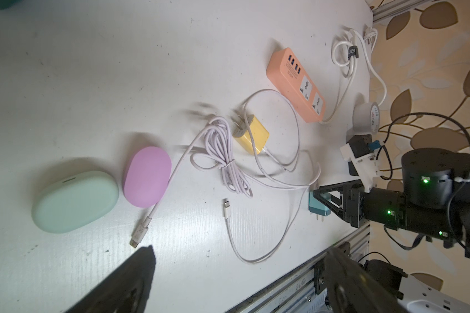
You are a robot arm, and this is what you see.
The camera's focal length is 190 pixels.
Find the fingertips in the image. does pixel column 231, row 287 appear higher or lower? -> lower
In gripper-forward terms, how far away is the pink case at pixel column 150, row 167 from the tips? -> 10.0 cm
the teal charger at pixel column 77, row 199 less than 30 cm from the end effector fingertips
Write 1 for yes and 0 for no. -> 1
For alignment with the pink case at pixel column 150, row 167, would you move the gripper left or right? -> left
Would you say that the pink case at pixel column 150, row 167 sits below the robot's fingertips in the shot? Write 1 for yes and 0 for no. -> 0
